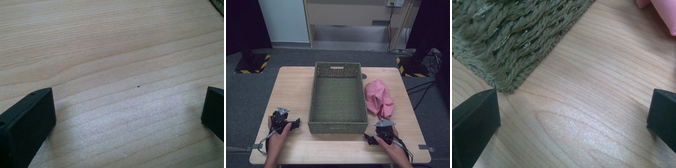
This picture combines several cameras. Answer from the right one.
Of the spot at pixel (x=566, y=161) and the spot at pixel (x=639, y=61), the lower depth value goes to the spot at pixel (x=566, y=161).
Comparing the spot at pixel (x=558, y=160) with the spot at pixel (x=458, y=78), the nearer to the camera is the spot at pixel (x=558, y=160).
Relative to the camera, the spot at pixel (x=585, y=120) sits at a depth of 9.8 centimetres.
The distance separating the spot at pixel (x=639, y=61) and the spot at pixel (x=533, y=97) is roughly 8.4 centimetres.
